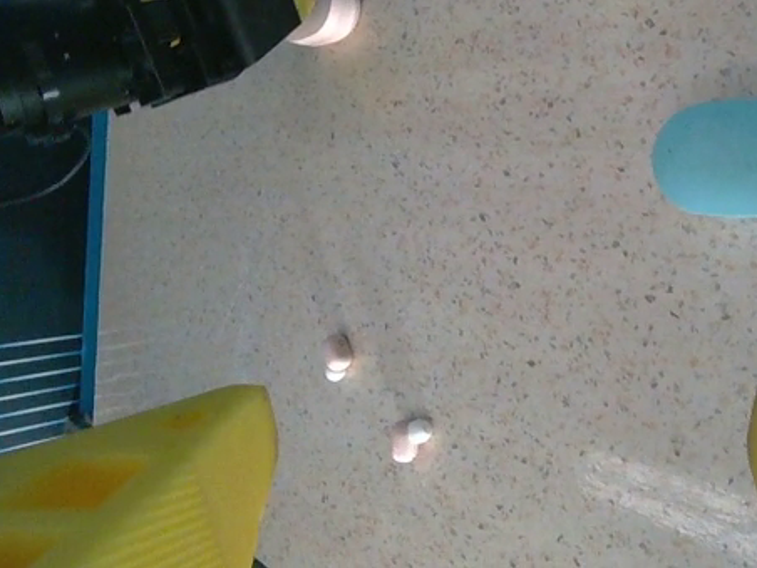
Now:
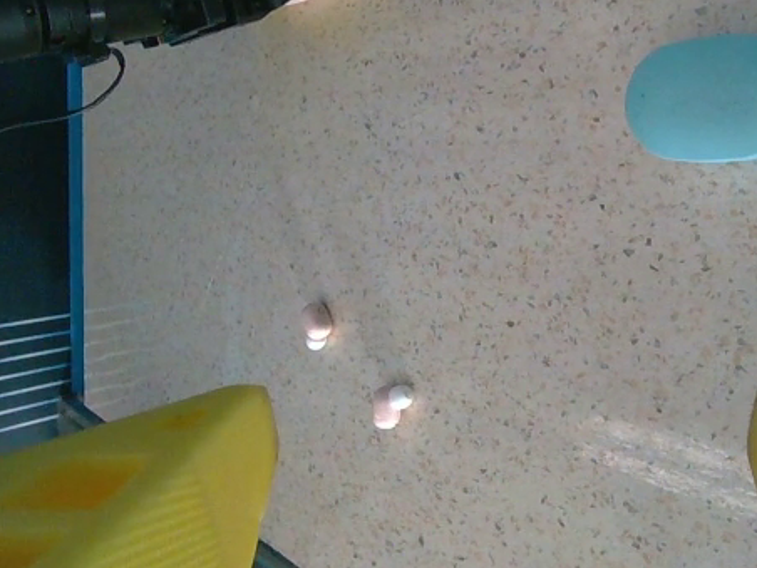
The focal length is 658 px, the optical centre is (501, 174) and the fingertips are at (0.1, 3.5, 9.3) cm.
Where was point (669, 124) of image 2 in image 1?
[693, 178]
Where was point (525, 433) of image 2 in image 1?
[542, 471]
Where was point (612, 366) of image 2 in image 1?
[631, 408]
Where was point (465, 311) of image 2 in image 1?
[487, 349]
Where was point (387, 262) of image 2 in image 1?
[410, 297]
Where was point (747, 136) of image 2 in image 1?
out of view
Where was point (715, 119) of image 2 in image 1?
[739, 177]
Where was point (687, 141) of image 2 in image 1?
[710, 195]
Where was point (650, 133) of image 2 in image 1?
[675, 185]
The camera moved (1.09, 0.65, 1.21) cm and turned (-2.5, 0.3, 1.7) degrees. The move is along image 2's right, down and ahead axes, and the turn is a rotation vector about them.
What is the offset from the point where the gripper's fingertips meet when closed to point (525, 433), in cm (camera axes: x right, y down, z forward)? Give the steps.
In image 1: (542, 471)
Lens distortion: small, but the parallax is too slight for a reliable depth
Depth ≈ 29.2 cm
Right of the camera = (x − centre x) × depth ÷ focal length = (525 − 501) × 29.2 ÷ 658 = 1.1 cm
Down from the camera = (y − centre y) × depth ÷ focal length = (433 − 174) × 29.2 ÷ 658 = 11.5 cm
Offset = (right, down, depth) − fingertips = (1.1, 11.5, 29.2) − (0.1, 3.5, 9.3) = (1.0, 8.0, 19.9) cm
Would the fingertips close on that exact spot? no
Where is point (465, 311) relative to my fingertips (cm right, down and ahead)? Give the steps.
In image 1: (487, 349)
Lens distortion: small
With the camera's turn undone = (487, 349) rotated by (2.5, -0.3, -1.7) degrees = (488, 319)
Shift in x = 488 − 465 = 23 px
Pixels from centre = 488 − 501 = -13 px
Depth = (focal length × move right − pixels from centre × move ahead) ÷ shift = (658 × 1.09 − (-13) × 1.21) ÷ 23 = (717.22 − (-15.73)) ÷ 23 = 732.95 ÷ 23 = 31.9 cm
Right of the camera = (x − centre x) × depth ÷ focal length = (465 − 501) × 31.9 ÷ 658 = -1.7 cm
Down from the camera = (y − centre y) × depth ÷ focal length = (311 − 174) × 31.9 ÷ 658 = 6.6 cm
Offset = (right, down, depth) − fingertips = (-1.7, 6.6, 31.9) − (0.1, 3.5, 9.3) = (-1.8, 3.1, 22.6) cm
Would the fingertips close on that exact spot? no
